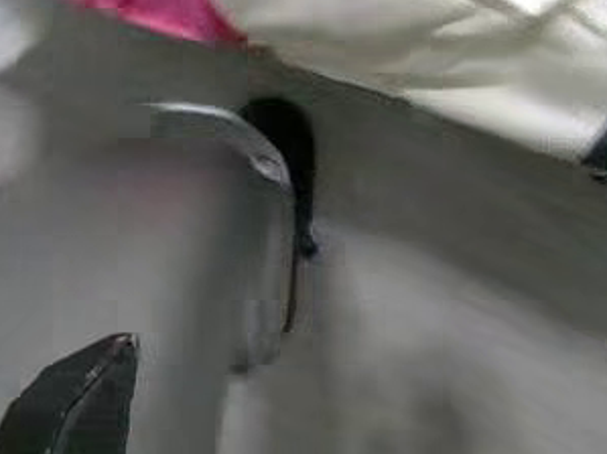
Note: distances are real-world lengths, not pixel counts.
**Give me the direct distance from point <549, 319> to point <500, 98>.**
Somewhere around 483 mm.

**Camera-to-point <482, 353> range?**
665 mm from the camera.

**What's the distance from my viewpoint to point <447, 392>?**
Its depth is about 680 mm.

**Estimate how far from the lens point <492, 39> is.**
Roughly 194 mm from the viewpoint.

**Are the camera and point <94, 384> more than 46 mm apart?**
yes

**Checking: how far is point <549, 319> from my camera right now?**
The depth is 658 mm.

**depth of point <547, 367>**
Close to 668 mm.

